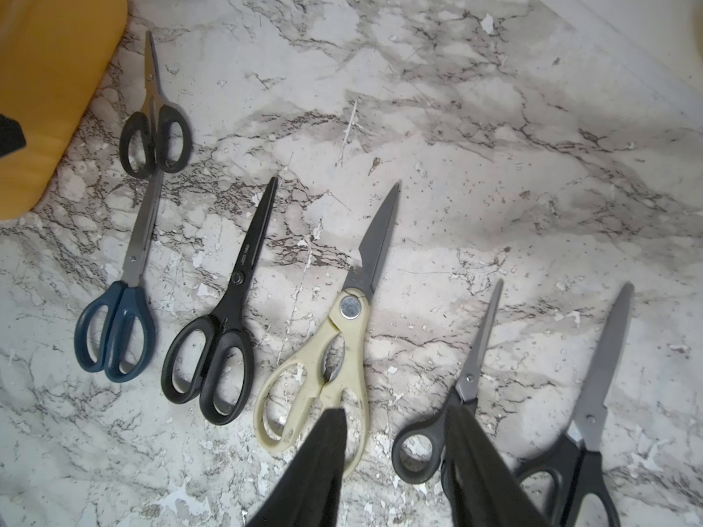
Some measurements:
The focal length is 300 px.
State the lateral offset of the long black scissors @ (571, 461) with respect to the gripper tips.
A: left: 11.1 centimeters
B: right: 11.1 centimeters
B
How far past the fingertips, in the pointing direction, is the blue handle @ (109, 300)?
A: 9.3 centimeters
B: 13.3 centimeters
B
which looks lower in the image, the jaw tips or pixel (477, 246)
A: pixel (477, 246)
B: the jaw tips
B
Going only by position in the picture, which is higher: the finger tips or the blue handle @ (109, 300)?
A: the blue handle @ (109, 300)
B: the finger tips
A
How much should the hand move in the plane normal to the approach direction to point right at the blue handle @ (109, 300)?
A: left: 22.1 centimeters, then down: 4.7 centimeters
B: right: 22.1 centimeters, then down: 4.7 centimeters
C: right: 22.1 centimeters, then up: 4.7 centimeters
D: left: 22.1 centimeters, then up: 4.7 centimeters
A
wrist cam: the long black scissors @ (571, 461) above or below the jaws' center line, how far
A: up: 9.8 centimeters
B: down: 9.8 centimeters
B
